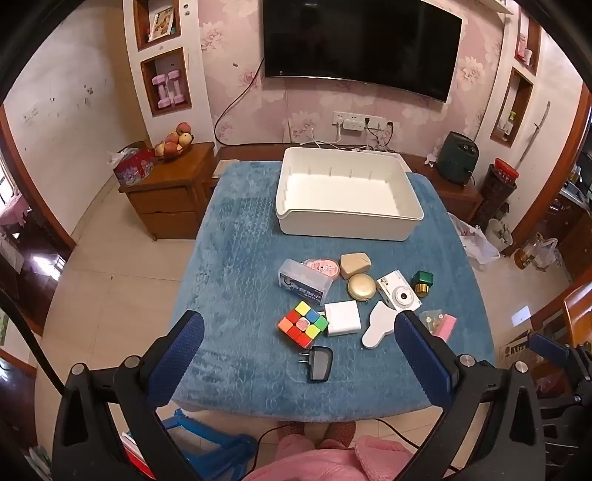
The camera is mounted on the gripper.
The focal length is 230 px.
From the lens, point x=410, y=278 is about 43.1 cm away.
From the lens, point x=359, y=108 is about 107.7 cm away.
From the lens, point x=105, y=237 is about 134.6 cm away.
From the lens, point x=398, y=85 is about 88.5 cm away.
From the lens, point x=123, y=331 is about 94.6 cm away.
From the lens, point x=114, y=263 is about 121.1 cm away.
